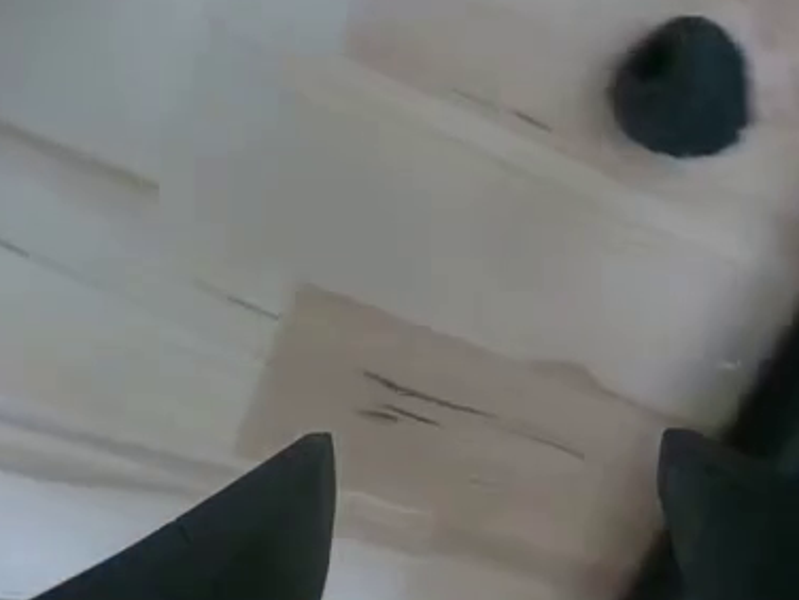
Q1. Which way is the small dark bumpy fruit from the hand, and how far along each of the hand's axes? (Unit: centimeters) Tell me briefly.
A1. Head 3cm to the right, 5cm up and 4cm forward.

